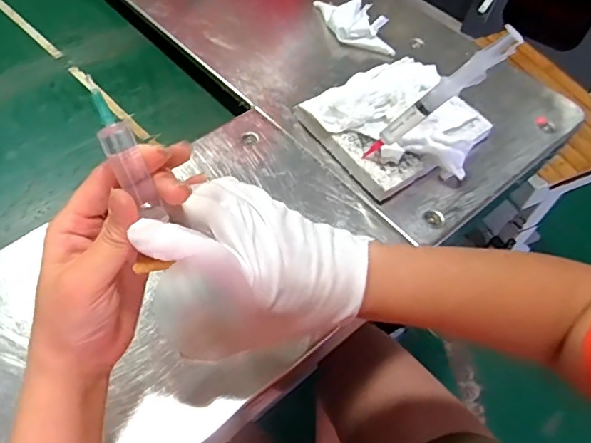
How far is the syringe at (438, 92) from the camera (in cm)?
45.3
